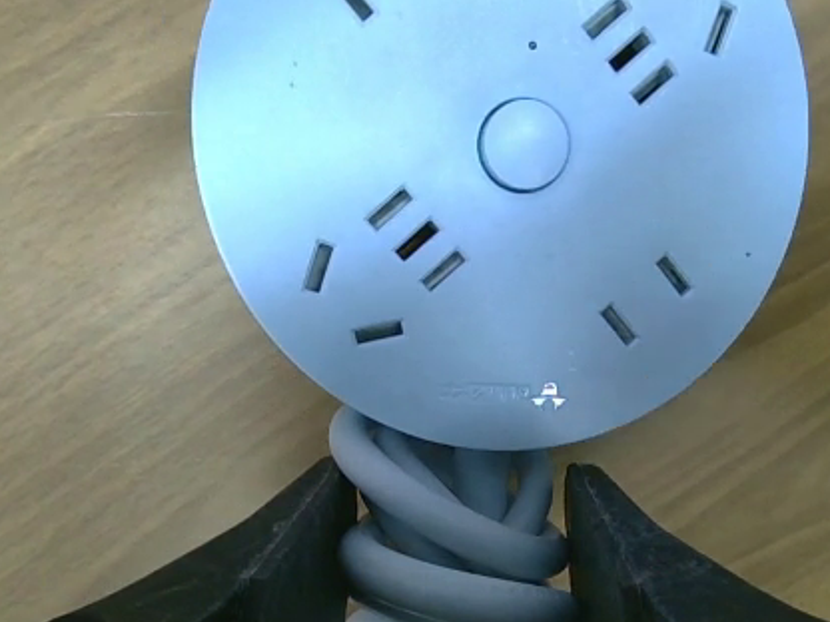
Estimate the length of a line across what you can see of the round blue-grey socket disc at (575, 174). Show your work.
Physical size ≈ 9.8 cm
Edge pixels: (198, 174), (805, 174)
Size in pixels = 805 − 198 = 607 px
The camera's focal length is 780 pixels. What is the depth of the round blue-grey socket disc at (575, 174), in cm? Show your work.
Depth = focal length × physical size / size in pixels = 780 × 9.8 / 607 = 12.6 cm
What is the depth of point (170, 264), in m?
0.153
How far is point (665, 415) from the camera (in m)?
0.175
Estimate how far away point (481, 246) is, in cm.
12.7
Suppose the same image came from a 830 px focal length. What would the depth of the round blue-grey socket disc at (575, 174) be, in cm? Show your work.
Depth = focal length × physical size / size in pixels = 830 × 9.8 / 607 = 13.4 cm
